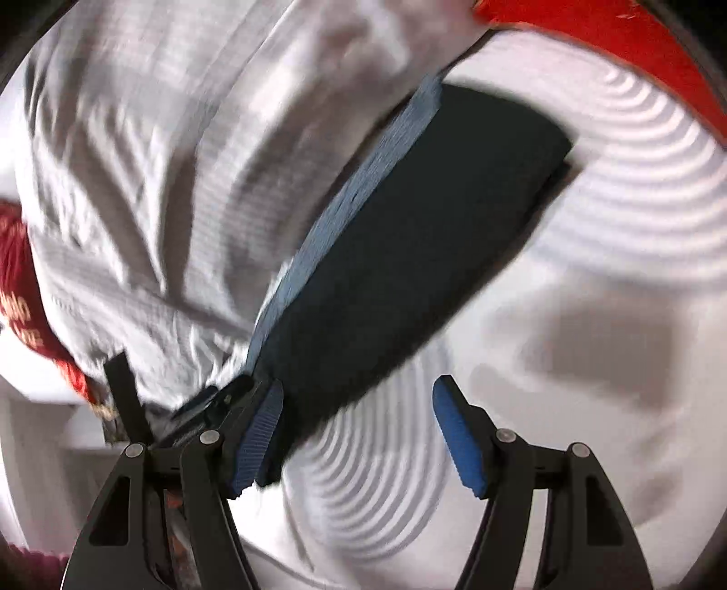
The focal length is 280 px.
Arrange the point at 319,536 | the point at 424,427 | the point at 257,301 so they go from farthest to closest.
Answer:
the point at 257,301 > the point at 319,536 > the point at 424,427

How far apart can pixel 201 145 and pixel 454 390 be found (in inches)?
10.79

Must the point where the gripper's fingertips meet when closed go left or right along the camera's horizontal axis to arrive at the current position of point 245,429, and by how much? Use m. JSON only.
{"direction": "left", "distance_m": 0.038}

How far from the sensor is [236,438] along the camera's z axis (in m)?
0.075

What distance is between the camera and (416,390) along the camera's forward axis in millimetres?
184

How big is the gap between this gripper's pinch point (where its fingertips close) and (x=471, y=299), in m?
0.088

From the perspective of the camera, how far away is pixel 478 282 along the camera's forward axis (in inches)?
6.44

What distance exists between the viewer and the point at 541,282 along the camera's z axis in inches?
5.11

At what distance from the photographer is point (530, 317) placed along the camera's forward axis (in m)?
0.136

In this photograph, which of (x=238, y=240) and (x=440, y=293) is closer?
(x=440, y=293)

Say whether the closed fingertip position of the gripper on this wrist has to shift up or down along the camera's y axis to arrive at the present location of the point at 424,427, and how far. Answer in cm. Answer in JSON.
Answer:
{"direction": "down", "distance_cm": 4.3}

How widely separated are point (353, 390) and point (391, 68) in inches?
10.71

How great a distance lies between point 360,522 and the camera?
200 mm

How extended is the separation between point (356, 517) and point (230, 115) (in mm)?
376

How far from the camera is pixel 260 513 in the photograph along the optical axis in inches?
15.56

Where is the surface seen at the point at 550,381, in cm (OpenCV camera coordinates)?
(10.1, 3.9, 12.0)

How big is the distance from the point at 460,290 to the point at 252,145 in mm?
206

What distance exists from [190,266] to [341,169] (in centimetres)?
22.2

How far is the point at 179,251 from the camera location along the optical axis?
28.7 cm

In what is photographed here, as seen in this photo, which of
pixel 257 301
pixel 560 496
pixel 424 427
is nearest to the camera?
pixel 560 496

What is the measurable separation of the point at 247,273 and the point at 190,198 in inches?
4.98

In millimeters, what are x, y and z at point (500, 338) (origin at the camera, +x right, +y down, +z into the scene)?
(83, 18, 148)

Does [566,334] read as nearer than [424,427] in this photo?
Yes

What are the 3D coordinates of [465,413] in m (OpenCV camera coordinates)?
(0.036, 0.036, 0.086)

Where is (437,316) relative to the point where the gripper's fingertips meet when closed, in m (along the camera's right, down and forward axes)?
(0.051, -0.030, 0.051)

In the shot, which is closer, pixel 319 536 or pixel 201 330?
pixel 319 536

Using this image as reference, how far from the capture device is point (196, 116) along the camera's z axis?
0.176 metres
